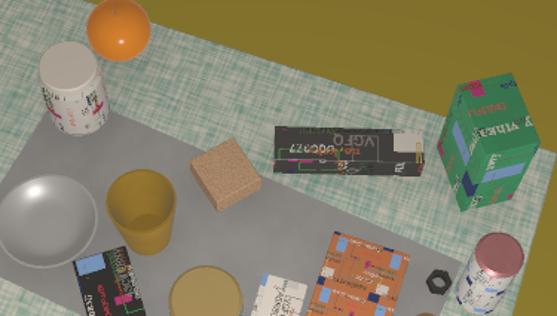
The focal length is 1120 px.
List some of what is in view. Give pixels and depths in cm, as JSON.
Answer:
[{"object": "bowl", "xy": [46, 221], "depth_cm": 134.5}, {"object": "cup", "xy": [143, 209], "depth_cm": 134.4}, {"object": "jar", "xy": [73, 88], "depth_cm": 130.0}]

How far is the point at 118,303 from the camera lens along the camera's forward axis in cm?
122.5

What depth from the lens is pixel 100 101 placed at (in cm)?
135.7

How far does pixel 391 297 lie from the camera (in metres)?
1.280

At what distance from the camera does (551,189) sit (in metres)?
2.083

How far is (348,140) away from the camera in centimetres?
136.4

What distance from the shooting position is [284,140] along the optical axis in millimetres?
1361

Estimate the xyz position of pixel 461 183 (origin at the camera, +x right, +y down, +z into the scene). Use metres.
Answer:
(0.218, 0.030, 1.340)

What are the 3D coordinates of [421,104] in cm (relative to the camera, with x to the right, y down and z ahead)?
(27.4, -10.3, 215.5)

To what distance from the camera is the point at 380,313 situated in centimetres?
127.1

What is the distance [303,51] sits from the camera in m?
2.201
